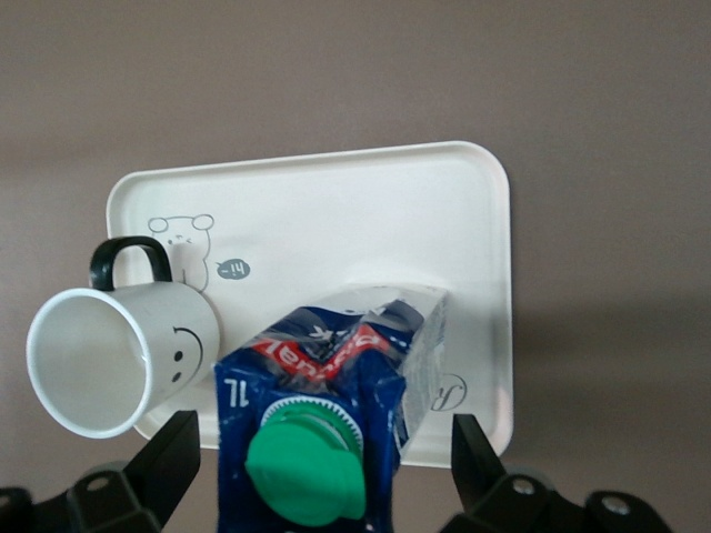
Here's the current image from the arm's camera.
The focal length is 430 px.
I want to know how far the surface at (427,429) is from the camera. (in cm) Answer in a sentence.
From the viewpoint of this photo, the surface at (427,429) is 30.9 centimeters away.

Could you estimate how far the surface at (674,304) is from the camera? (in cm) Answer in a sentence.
Seen from the camera, the surface at (674,304) lies at a depth of 26.4 centimeters.

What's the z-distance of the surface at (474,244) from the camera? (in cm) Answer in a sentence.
The surface at (474,244) lies at roughly 28.8 centimeters from the camera.

